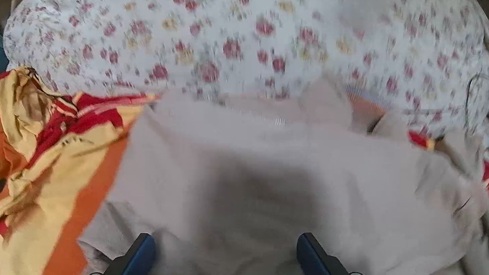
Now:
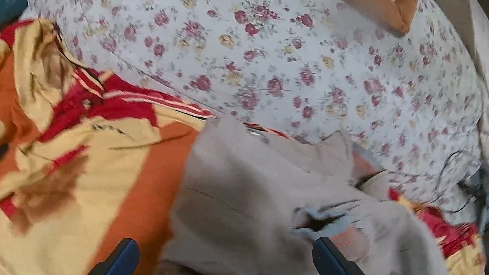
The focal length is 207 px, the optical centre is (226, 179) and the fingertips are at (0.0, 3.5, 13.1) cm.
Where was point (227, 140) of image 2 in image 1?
[163, 116]
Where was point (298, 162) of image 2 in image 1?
[269, 119]
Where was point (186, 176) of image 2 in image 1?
[121, 163]
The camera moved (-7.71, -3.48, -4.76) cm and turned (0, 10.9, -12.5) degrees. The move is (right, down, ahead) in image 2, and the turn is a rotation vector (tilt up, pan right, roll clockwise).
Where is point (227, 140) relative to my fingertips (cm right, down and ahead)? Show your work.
Same point in image 1: (163, 116)
Lens distortion: small
Corrected for the turn = (163, 116) rotated by (0, -10.9, 12.5) degrees = (134, 94)
Disparity in x = 134 - 227 = -93 px
Pixels from centre = 134 - 226 = -92 px
Depth = (focal length × move right - pixels from centre × move ahead) / disparity = (207 × (-7.71) - (-92) × (-4.76)) / (-93) = (-1595.97 - 437.92) / (-93) = -2033.89 / (-93) = 21.9 cm
Right of the camera = (x - centre x) × depth / focal length = (227 - 226) × 21.9 / 207 = 0.1 cm
Down from the camera = (y - centre y) × depth / focal length = (140 - 179) × 21.9 / 207 = -4.1 cm
From the fingertips = (right, down, depth) - fingertips = (0.1, -4.1, 21.9) - (0.0, 3.5, 13.1) = (0.1, -7.6, 8.8) cm
Would the fingertips close on that exact spot? no
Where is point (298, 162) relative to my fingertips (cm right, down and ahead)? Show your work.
Same point in image 1: (269, 119)
Lens distortion: small
Corrected for the turn = (269, 119) rotated by (0, -10.9, 12.5) degrees = (241, 127)
Disparity in x = 241 - 298 = -57 px
Pixels from centre = 241 - 226 = 15 px
Depth = (focal length × move right - pixels from centre × move ahead) / disparity = (207 × (-7.71) - 15 × (-4.76)) / (-57) = (-1595.97 - (-71.4)) / (-57) = -1524.57 / (-57) = 26.7 cm
Right of the camera ≈ 9.8 cm
Down from the camera ≈ -2.3 cm
From the fingertips = (right, down, depth) - fingertips = (9.8, -2.3, 26.7) - (0.0, 3.5, 13.1) = (9.8, -5.8, 13.6) cm
Would the fingertips close on that exact spot? no
